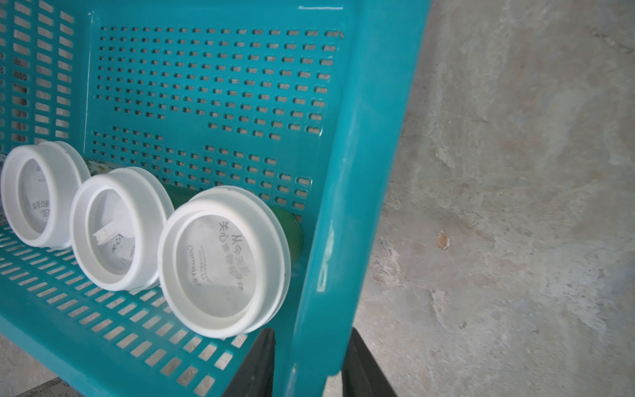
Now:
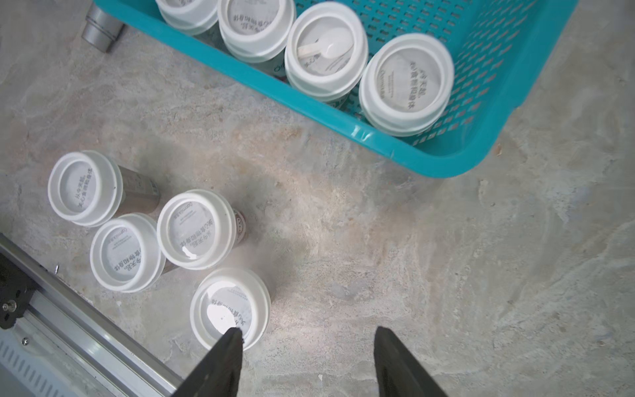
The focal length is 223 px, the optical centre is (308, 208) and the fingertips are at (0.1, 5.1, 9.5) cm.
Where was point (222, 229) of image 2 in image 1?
out of view
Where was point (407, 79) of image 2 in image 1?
[221, 254]
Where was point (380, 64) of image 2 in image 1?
[176, 240]
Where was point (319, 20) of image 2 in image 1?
[103, 193]
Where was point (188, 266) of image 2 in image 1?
out of view
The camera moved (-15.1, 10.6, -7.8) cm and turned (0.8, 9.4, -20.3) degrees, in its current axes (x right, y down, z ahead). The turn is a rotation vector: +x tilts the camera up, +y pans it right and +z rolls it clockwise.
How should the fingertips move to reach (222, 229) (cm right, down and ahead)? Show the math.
In image 1: out of view, so can't triangulate
Estimated depth ≈ 20.3 cm
Right of the camera = (x - centre x) × depth / focal length = (222 - 308) × 20.3 / 223 = -7.8 cm
Down from the camera = (y - centre y) × depth / focal length = (229 - 208) × 20.3 / 223 = 1.9 cm
Offset = (right, down, depth) - fingertips = (-7.8, 1.9, 20.3) - (0.1, 5.1, 9.5) = (-7.9, -3.2, 10.8) cm
Would closing now pinch that exact spot? no
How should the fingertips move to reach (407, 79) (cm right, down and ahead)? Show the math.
In image 1: (221, 254)
Lens distortion: small
With the camera's turn undone = (221, 254) rotated by (-0.8, -9.4, 20.3) degrees = (163, 219)
Disparity in x = 163 - 407 = -244 px
Pixels from centre = 163 - 308 = -145 px
Depth = (focal length × move right - pixels from centre × move ahead) / disparity = (223 × (-15.1) - (-145) × (-7.8)) / (-244) = (-3367.3 - 1131) / (-244) = -4498.3 / (-244) = 18.4 cm
Right of the camera ≈ 8.2 cm
Down from the camera ≈ -10.0 cm
Offset = (right, down, depth) - fingertips = (8.2, -10.0, 18.4) - (0.1, 5.1, 9.5) = (8.1, -15.1, 8.9) cm
Would closing now pinch that exact spot? no
